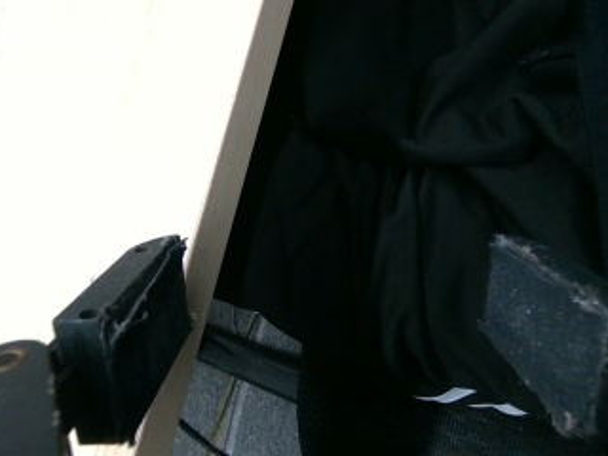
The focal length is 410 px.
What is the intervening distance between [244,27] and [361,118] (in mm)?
91

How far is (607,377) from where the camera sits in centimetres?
6.3

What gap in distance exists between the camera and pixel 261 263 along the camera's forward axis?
0.686 feet

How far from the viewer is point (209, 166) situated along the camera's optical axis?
0.418ft

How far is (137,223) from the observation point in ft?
0.401

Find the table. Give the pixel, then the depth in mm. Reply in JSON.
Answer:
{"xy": [42, 143], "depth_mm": 159}

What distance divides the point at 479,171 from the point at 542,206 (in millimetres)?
29

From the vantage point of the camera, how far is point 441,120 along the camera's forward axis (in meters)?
0.195

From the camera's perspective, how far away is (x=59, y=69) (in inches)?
6.55

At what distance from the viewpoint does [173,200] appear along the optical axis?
0.124 metres

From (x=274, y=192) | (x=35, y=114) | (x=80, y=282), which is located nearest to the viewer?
(x=80, y=282)

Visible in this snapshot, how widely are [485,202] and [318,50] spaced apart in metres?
0.117

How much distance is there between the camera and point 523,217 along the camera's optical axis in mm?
165

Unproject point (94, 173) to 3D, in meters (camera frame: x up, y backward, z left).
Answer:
(0.019, -0.142, 0.073)

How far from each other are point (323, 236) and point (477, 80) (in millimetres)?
103

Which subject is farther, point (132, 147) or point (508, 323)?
point (132, 147)

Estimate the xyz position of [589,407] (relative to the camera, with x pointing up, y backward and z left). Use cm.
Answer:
(-2.9, -6.5, -4.6)

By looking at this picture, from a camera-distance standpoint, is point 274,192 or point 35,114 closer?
point 35,114
